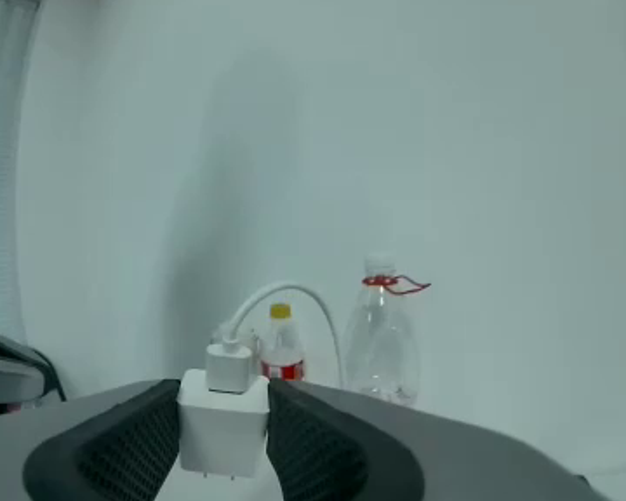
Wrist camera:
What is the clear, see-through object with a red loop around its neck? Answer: It is a clear plastic bottle.
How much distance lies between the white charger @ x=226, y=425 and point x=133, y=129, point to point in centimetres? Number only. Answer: 77.3
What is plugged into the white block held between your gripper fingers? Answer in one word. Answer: Cable
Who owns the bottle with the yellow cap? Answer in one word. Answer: Unknown
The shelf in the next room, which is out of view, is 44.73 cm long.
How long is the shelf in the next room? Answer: 44.73 cm
